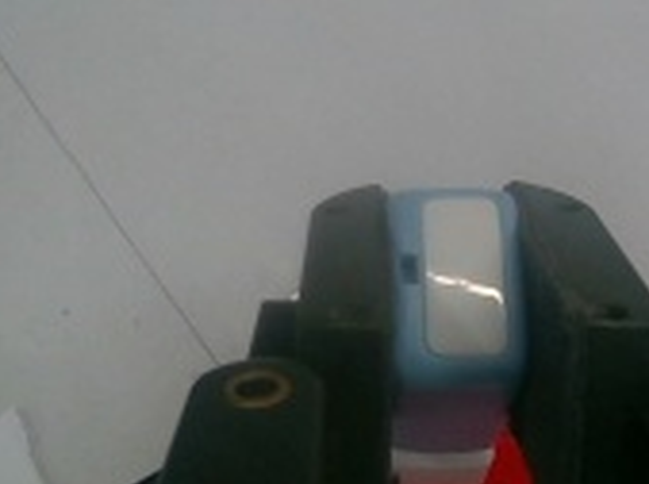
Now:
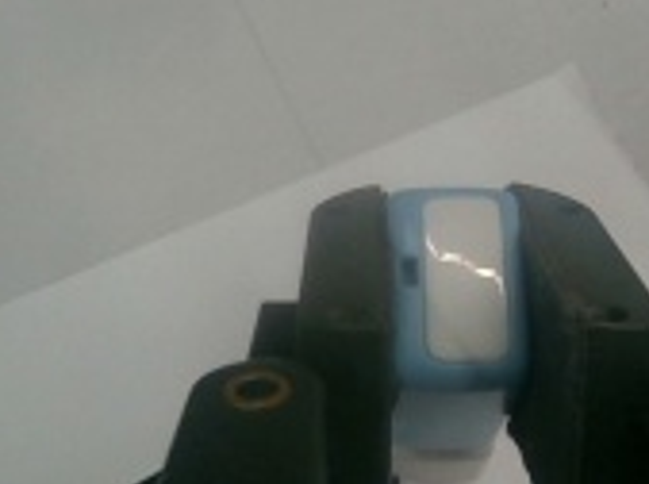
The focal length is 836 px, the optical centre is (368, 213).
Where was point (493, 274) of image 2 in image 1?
moved
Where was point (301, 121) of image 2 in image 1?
out of view
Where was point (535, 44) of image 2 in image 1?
out of view
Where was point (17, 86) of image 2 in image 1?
out of view
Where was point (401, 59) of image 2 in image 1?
out of view
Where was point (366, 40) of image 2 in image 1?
out of view
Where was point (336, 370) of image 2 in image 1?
on the gripper
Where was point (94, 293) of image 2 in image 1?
out of view
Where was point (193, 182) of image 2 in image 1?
out of view
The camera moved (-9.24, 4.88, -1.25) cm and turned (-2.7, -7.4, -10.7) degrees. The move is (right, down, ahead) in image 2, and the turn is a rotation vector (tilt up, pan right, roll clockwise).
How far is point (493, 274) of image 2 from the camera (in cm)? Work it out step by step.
In image 1: it moved, so can't triangulate
Depth by eye ≈ 7.9 cm
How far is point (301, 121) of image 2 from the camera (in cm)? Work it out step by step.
In image 1: out of view, so can't triangulate
Depth by eye ≈ 17.1 cm
